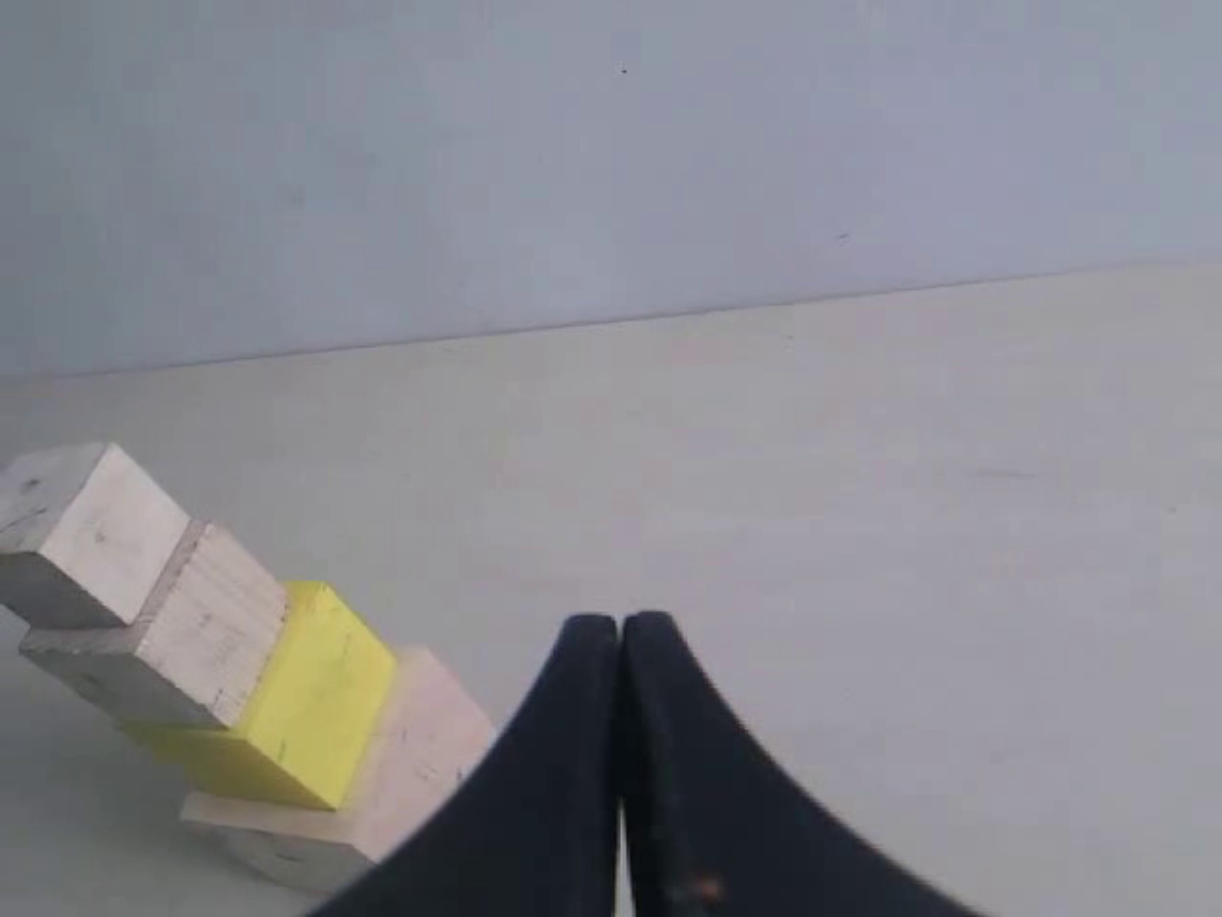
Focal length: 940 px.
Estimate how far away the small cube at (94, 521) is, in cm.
27.7
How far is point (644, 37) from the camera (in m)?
0.479
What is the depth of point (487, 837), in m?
0.071
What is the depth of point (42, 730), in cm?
52.9
